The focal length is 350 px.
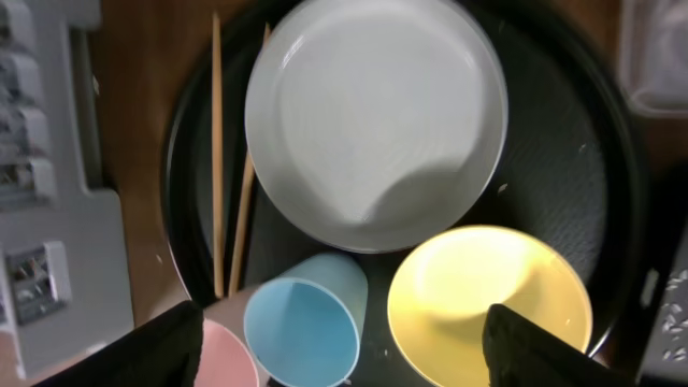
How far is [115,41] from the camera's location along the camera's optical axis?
0.326 metres

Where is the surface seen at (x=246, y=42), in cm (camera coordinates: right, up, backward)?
(-7.5, 12.0, -27.7)

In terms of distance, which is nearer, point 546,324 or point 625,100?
point 625,100

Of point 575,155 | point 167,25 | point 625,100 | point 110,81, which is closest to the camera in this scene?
point 625,100

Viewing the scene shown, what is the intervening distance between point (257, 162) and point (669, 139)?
0.920 feet

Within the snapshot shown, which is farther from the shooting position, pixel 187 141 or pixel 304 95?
pixel 187 141

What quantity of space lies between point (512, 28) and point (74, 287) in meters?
0.415

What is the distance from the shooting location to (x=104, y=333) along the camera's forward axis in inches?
13.55

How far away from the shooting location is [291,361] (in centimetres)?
23.6

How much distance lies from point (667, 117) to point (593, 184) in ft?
0.184

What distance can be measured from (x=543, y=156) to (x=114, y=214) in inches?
15.11

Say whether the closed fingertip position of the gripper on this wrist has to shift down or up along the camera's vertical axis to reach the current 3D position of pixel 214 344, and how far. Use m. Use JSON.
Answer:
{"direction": "down", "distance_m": 0.070}

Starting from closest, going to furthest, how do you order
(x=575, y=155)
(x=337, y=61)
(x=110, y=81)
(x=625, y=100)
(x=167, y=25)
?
(x=625, y=100)
(x=575, y=155)
(x=337, y=61)
(x=167, y=25)
(x=110, y=81)

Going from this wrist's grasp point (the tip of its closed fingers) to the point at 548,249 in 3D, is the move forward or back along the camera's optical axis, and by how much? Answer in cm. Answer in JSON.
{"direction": "forward", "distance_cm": 10.8}

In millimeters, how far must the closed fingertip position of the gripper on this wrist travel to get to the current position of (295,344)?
171

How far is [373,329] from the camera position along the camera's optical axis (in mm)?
296

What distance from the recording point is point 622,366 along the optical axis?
0.786 feet

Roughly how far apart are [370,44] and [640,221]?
0.703 ft

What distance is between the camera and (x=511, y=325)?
85 mm

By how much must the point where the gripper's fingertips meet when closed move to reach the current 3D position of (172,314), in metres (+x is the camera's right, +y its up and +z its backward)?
(-0.042, 0.005, 0.009)

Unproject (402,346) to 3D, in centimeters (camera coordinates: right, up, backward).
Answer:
(4.2, -10.6, -24.0)

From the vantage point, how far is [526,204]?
0.246 metres

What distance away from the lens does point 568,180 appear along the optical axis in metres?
0.236

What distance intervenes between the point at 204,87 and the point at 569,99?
0.896ft

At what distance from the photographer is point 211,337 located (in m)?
0.237

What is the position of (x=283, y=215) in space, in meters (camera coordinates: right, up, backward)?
(-0.050, -0.020, -0.303)

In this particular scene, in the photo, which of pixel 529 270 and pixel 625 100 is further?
pixel 529 270
